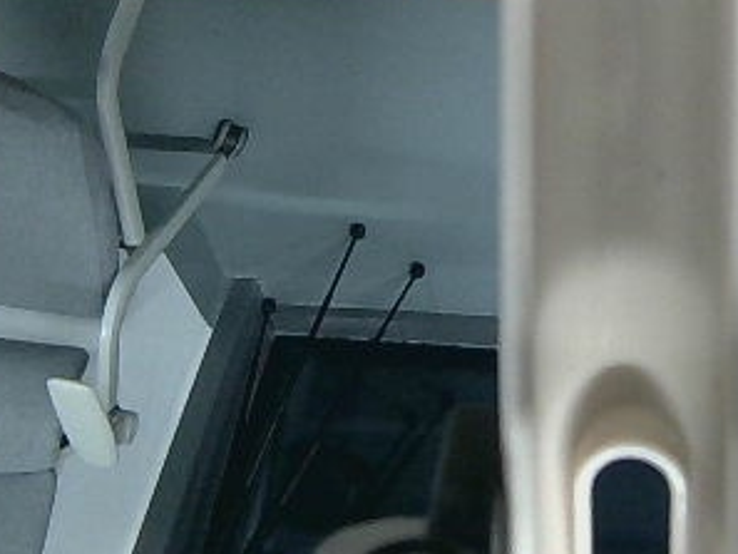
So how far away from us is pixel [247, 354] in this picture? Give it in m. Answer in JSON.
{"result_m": 1.58}
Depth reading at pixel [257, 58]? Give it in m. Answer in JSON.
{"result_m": 1.26}
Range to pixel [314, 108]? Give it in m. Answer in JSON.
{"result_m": 1.30}
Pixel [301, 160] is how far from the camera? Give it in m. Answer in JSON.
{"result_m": 1.37}
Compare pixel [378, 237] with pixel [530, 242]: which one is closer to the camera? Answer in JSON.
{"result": "pixel [530, 242]"}
